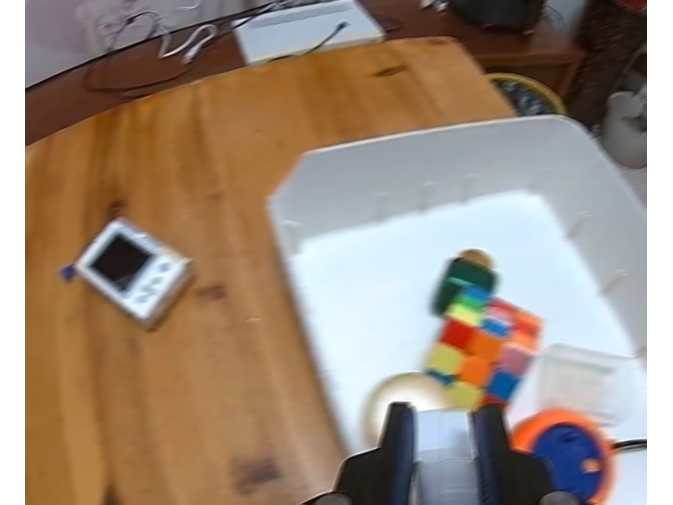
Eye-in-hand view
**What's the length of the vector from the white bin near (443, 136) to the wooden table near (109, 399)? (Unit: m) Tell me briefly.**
Close to 0.305 m.

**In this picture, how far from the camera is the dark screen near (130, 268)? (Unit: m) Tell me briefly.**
Somewhere near 0.323 m.

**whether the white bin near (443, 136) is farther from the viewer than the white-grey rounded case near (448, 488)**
Yes.

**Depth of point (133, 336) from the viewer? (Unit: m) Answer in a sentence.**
It's about 0.320 m away.

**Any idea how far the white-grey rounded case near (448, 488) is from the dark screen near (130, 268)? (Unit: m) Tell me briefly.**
Estimated: 0.294 m.

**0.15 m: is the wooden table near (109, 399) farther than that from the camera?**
Yes.

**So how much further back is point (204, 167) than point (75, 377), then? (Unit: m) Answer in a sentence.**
Point (204, 167) is 0.110 m farther back.

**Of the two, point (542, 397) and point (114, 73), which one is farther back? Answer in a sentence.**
Point (114, 73) is further away.

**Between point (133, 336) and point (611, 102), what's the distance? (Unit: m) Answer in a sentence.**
My estimate is 1.563 m.

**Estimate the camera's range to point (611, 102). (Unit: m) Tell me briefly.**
Approximately 1.296 m.

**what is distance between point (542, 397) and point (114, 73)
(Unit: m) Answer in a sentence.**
My estimate is 1.199 m.

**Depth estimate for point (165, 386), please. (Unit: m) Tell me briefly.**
About 0.297 m from the camera.

